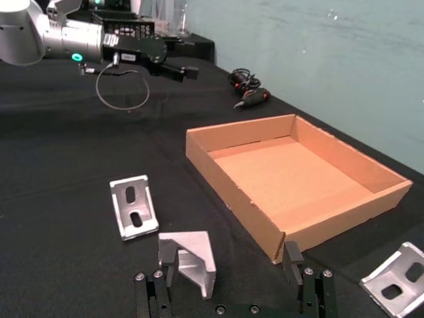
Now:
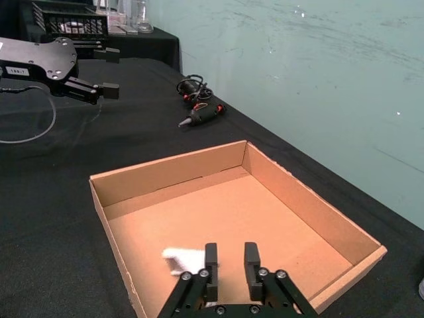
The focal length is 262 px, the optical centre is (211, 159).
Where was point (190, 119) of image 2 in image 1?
[243, 102]
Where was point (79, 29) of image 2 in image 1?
[130, 34]
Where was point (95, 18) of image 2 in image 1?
[144, 24]
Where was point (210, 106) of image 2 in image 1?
[258, 93]
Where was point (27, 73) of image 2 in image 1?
[134, 59]
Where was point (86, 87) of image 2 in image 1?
[176, 68]
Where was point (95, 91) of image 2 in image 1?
[183, 71]
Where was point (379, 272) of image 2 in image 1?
[406, 206]
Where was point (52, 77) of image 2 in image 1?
[154, 60]
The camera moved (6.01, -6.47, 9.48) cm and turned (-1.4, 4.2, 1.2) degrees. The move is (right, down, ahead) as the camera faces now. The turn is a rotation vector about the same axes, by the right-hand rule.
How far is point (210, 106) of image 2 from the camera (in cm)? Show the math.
Match in image 1: (258, 93)
Lens distortion: small
With the camera's turn undone = (258, 93) rotated by (1.4, -4.2, -1.2) degrees = (237, 86)
Shift in x = 237 - 210 = 27 px
Pixels from centre = 237 - 211 = 26 px
Depth = (focal length * move right - pixels from centre * move ahead) / shift = (262 * 6.01 - 26 * 9.48) / 27 = (1574.62 - 246.48) / 27 = 1328.14 / 27 = 49.2 cm
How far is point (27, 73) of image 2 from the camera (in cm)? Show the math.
Match in image 1: (134, 59)
Lens distortion: small
With the camera's turn undone = (134, 59) rotated by (1.4, -4.2, -1.2) degrees = (110, 51)
Shift in x = 110 - 27 = 83 px
Pixels from centre = 110 - 211 = -101 px
Depth = (focal length * move right - pixels from centre * move ahead) / shift = (262 * 6.01 - (-101) * 9.48) / 83 = (1574.62 - (-957.48)) / 83 = 2532.1 / 83 = 30.5 cm
